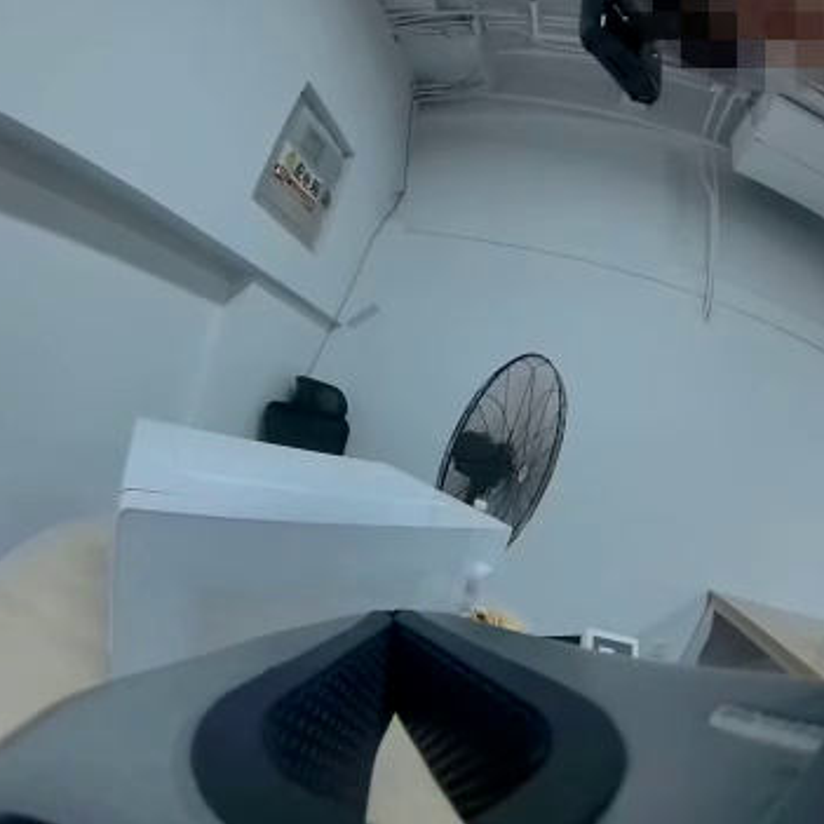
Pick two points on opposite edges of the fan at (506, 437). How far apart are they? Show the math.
True span ≈ 36.7 cm
Edge pixels: (462, 416), (555, 462)
Span in the image = √((555 − 462)² + (462 − 416)²) = 104 px
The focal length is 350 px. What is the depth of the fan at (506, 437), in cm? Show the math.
Depth = focal length × true span ÷ span in the image = 350 × 36.7 ÷ 104 = 123.5 cm
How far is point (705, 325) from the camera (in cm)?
132.4
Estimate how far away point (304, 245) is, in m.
1.36
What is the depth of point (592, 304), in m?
1.50
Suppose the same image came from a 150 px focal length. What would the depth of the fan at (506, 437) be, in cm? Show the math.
Depth = focal length × true span ÷ span in the image = 150 × 36.7 ÷ 104 = 52.9 cm
